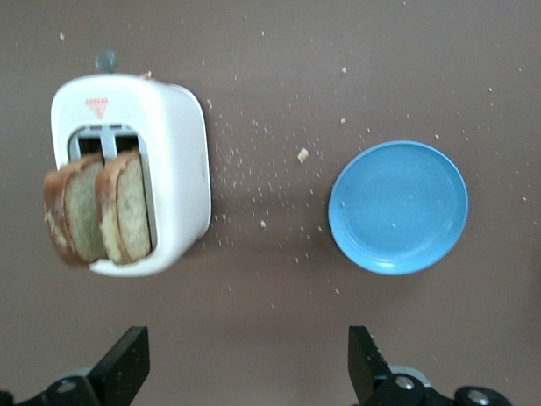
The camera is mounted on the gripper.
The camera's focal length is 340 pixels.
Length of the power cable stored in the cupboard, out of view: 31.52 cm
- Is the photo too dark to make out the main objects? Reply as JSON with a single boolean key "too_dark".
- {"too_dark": false}
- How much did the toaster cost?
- Can't tell from the photo.
- depth from camera for the spot at pixel 156,268
(Unit: centimetres)
- 38.9 centimeters
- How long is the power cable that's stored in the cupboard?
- The power cable in the cupboard is 31.52 cm long.
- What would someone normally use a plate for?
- A plate is normally used for serving and holding food.
